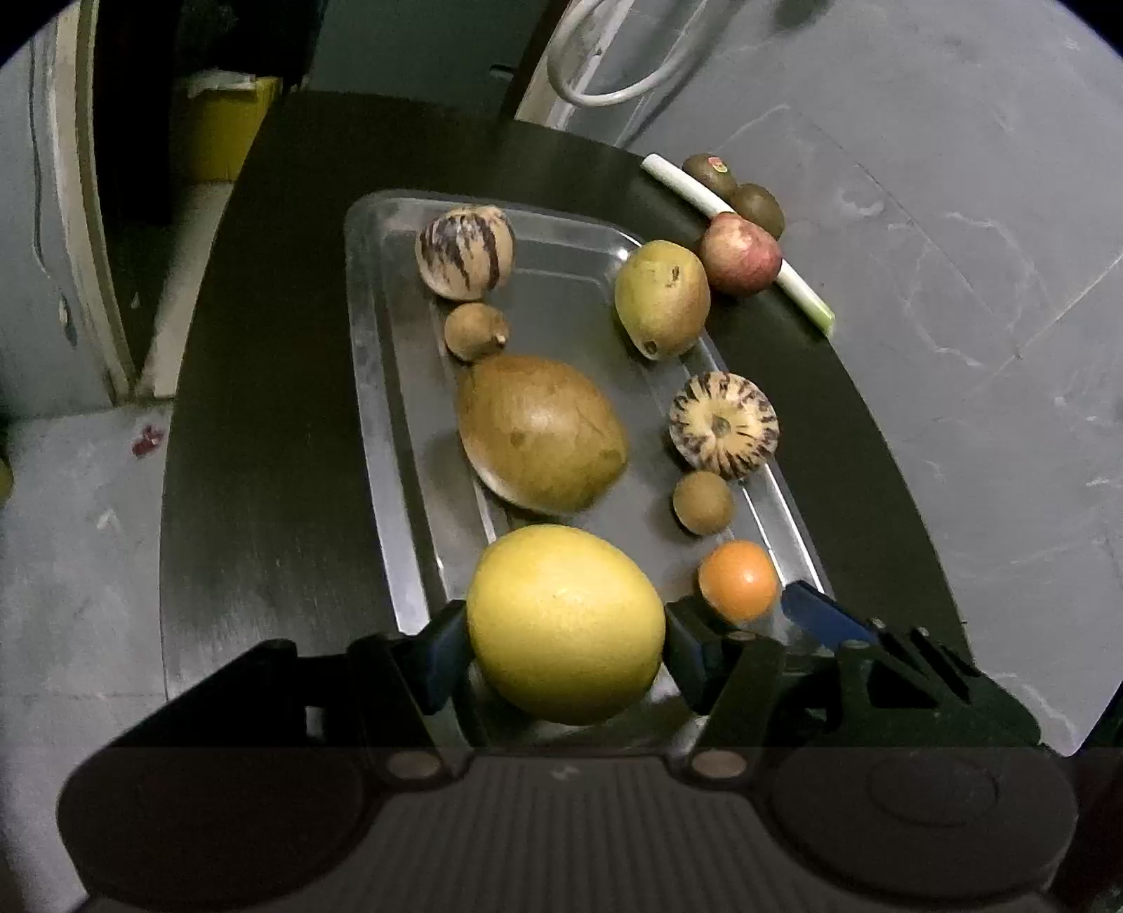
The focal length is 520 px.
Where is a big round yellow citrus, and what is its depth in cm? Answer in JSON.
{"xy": [565, 622], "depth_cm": 11.7}
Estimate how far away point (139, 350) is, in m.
0.81
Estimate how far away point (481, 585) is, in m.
0.13
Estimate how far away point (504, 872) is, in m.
0.04
